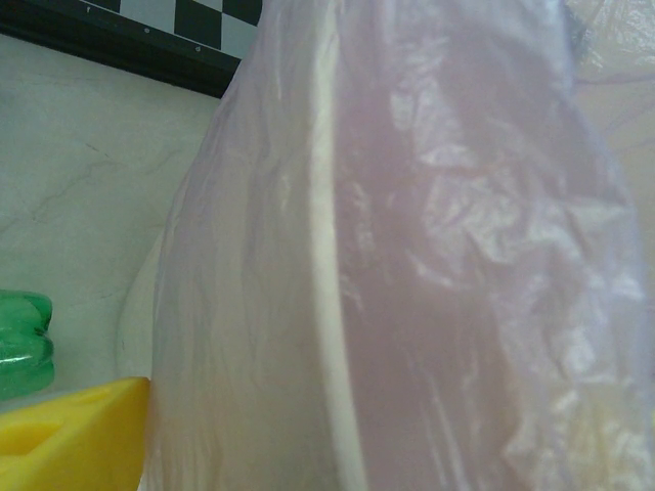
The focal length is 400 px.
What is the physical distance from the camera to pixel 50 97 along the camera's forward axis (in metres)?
0.30

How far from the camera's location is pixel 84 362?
0.891ft

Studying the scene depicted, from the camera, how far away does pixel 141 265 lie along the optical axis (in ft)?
1.00

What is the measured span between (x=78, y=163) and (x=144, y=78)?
0.321 feet

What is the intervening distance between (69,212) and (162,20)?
16.8cm

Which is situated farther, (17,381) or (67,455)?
(17,381)

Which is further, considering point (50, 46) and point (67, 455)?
point (50, 46)

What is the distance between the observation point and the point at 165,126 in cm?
34.3

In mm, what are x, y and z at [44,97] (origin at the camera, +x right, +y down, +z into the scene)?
(-206, -111, 295)

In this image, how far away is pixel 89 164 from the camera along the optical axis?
30.2 cm

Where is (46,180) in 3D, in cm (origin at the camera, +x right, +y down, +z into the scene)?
(-19.6, -4.7, 28.4)

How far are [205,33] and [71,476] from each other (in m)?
0.36

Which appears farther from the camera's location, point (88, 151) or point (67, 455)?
point (88, 151)

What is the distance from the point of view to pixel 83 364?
10.66 inches

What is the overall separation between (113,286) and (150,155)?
0.366ft

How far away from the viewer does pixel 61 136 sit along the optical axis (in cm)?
29.6

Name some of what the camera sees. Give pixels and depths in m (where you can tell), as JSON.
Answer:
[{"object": "bin wall", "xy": [409, 256]}, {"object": "green bottle", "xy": [20, 342], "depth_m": 0.217}, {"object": "checkerboard", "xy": [154, 31], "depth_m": 0.313}]

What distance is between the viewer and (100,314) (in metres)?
0.28
